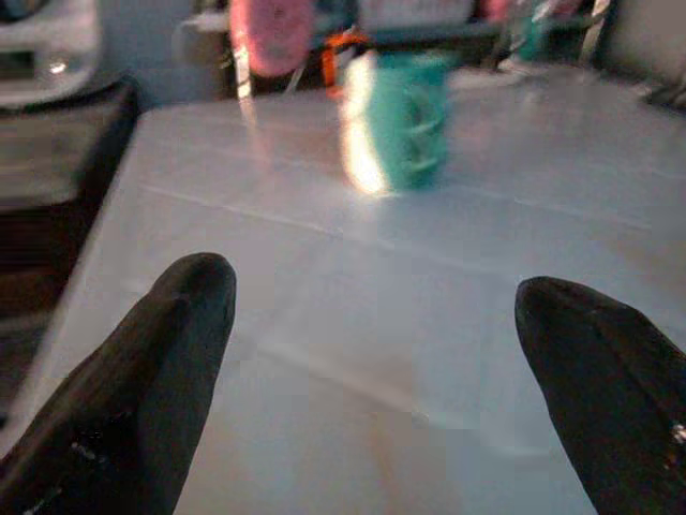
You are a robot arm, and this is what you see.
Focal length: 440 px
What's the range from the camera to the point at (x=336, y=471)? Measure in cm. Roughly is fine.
15

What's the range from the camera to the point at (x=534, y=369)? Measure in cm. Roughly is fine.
9

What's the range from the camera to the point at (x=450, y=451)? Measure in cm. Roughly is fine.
15

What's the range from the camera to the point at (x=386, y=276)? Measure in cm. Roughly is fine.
24

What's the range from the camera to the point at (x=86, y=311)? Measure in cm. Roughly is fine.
23

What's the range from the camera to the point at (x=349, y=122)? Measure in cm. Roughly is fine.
32

